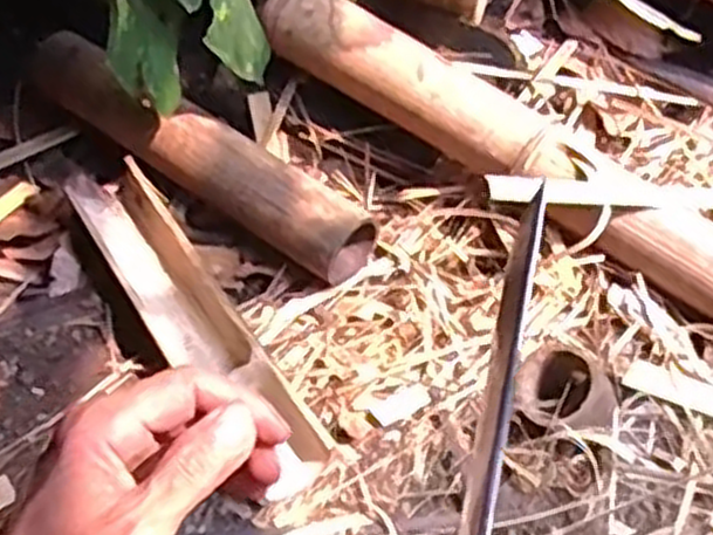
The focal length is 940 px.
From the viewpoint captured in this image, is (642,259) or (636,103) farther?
(636,103)

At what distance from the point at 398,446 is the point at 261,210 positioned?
0.25m

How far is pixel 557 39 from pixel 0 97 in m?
0.64

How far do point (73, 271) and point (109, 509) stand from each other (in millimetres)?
601

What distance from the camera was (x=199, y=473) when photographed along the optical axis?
336 millimetres

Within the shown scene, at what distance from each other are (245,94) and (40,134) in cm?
25.0

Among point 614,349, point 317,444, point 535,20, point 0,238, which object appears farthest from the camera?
point 535,20

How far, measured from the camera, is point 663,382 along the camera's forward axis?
812 mm

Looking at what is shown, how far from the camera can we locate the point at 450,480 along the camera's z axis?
30.23 inches

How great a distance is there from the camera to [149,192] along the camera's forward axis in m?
0.92

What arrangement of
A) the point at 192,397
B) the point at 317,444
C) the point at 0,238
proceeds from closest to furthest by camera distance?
1. the point at 192,397
2. the point at 317,444
3. the point at 0,238

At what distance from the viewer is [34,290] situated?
90.3 centimetres

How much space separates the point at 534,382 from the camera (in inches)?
31.67

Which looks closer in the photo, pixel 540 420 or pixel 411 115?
pixel 540 420

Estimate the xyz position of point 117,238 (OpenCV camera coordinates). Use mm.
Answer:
(-229, -28, 912)

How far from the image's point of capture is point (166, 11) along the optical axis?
0.86 meters

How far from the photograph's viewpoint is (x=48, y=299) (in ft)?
2.94

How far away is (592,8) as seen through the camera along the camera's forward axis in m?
1.09

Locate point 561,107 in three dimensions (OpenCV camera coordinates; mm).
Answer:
(229, -179, 1038)

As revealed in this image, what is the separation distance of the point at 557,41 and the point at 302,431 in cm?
59.6

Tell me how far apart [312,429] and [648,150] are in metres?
0.50

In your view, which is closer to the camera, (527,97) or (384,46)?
(384,46)

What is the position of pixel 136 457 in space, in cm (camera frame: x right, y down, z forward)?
(-8.3, 7.2, 35.9)
